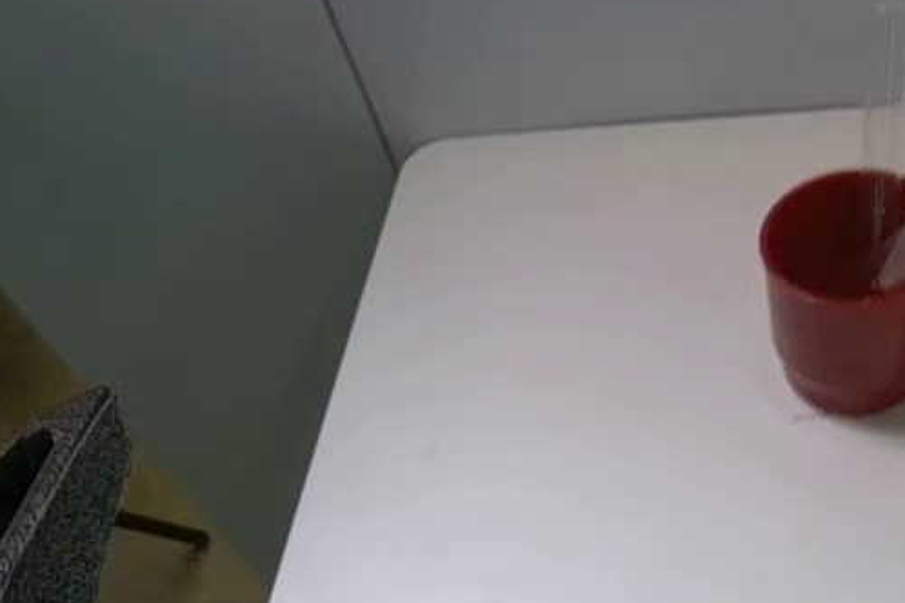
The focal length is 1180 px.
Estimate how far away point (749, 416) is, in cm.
58.2
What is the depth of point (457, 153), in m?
0.75
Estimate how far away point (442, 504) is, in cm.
59.9
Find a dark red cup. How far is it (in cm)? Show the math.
Location: (858, 335)
Endpoints: (843, 171), (877, 412)
Apparent size = √((877 - 843)² + (412 - 171)²) = 243 px
True size ≈ 11.2 cm
Depth = focal length × true size / apparent size = 1180 × 11.2 / 243 = 54.4 cm
